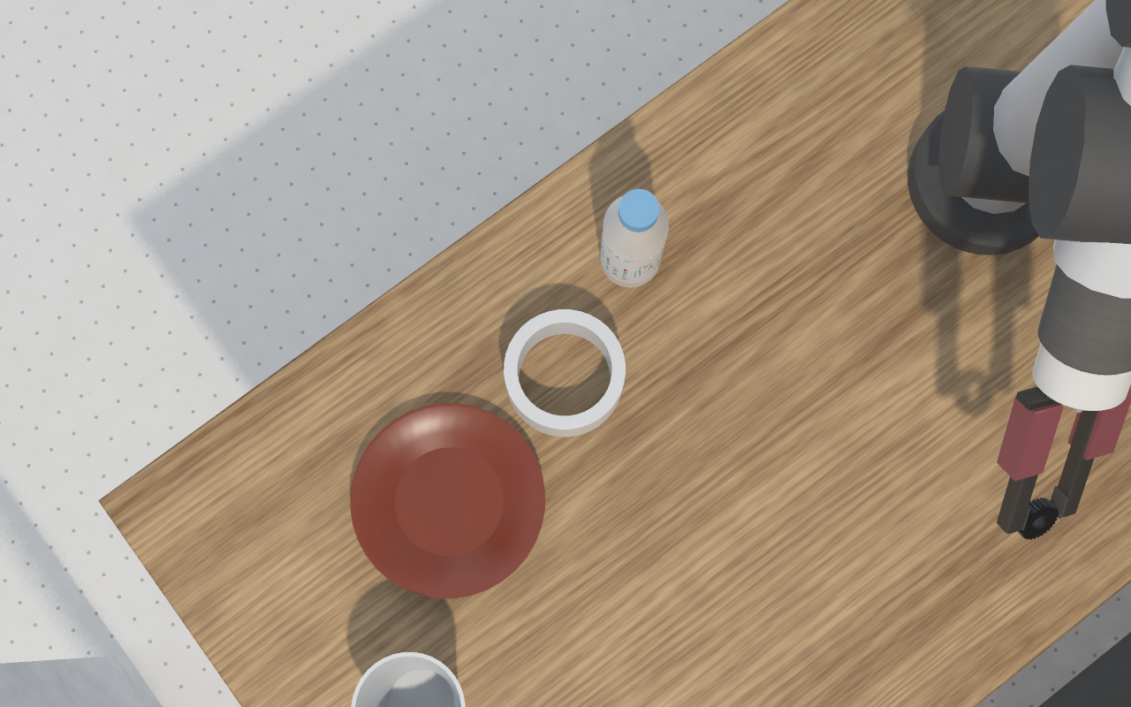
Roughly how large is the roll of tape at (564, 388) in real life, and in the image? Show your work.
True size ~ 10.2 cm
Edges: (564, 309), (564, 436)
Size in pixels = 436 - 309 = 127 px
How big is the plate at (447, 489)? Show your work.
True size ~ 15.7 cm
Edges: (447, 403), (447, 597)
Size in pixels = 597 - 403 = 194 px
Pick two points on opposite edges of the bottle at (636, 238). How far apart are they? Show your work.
True size ~ 4.8 cm
Edges: (603, 230), (663, 245)
Size in pixels = sqrt((663 - 603)**2 + (245 - 230)**2) = 62 px
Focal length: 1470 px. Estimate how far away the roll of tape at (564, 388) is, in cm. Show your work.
Depth = focal length * true size / size in pixels = 1470 * 10.2 / 127 = 118.1 cm
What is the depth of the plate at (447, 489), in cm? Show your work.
Depth = focal length * true size / size in pixels = 1470 * 15.7 / 194 = 119.0 cm
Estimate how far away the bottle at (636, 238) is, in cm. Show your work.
Depth = focal length * true size / size in pixels = 1470 * 4.8 / 62 = 113.8 cm
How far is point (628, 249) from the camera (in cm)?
113.0
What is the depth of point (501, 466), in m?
1.206
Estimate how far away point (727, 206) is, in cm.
125.3
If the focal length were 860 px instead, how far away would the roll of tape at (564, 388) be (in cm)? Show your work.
Depth = focal length * true size / size in pixels = 860 * 10.2 / 127 = 69.1 cm
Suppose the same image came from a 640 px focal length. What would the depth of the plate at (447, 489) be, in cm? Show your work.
Depth = focal length * true size / size in pixels = 640 * 15.7 / 194 = 51.8 cm
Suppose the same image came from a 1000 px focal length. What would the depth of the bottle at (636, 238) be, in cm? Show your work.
Depth = focal length * true size / size in pixels = 1000 * 4.8 / 62 = 77.4 cm
